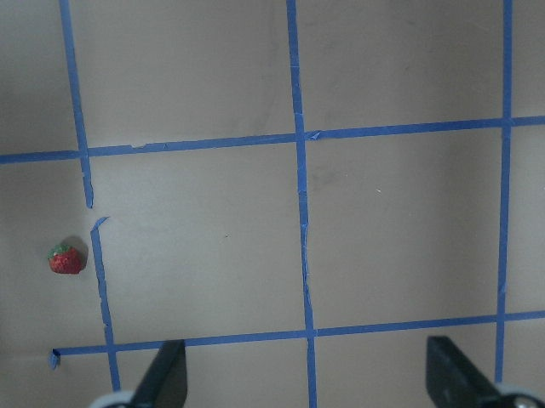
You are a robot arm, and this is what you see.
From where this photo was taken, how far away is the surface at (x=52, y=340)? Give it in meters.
I'd say 0.483 m.

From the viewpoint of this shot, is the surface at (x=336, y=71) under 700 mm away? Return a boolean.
true

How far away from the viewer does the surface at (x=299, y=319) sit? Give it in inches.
Approximately 19.1 in.

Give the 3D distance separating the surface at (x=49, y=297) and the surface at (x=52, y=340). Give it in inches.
2.2 in

